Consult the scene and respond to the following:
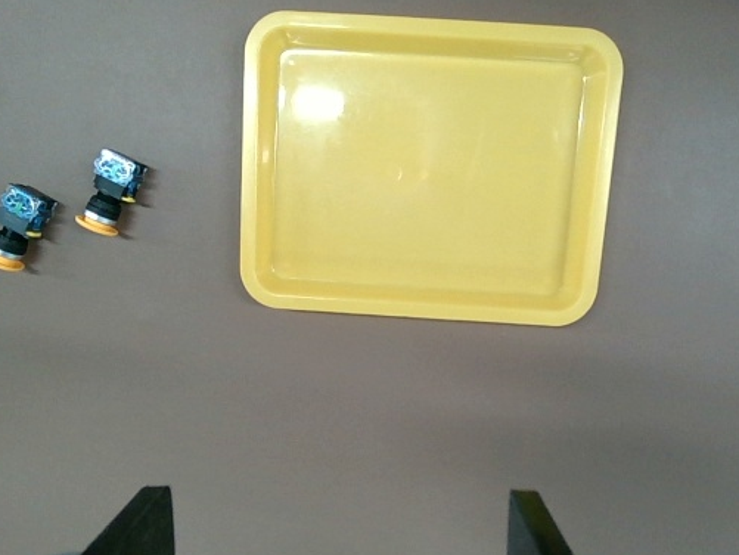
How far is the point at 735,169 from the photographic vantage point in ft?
1.74

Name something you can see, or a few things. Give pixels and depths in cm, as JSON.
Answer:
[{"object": "yellow tray", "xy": [431, 167], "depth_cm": 54.7}]

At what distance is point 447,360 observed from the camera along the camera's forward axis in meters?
0.57

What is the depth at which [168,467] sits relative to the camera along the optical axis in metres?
0.60

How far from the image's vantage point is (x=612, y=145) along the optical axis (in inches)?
20.42

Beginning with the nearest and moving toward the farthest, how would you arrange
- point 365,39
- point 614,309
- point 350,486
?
point 365,39 < point 614,309 < point 350,486

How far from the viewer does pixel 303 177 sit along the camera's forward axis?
554 millimetres

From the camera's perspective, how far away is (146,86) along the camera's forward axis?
552 mm

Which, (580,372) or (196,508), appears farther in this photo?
(196,508)

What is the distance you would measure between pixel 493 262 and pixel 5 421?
536 millimetres

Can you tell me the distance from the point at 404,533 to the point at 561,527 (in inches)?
6.51

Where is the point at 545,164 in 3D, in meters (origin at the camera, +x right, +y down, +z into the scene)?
(0.167, -0.107, 0.541)

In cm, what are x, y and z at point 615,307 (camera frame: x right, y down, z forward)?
(24.3, 3.0, 55.4)

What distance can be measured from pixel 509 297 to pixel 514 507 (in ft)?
1.41

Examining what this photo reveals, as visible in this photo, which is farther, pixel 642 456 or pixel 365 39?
pixel 642 456

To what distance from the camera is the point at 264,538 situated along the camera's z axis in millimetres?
607

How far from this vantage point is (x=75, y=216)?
0.57 m

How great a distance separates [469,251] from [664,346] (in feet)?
0.71
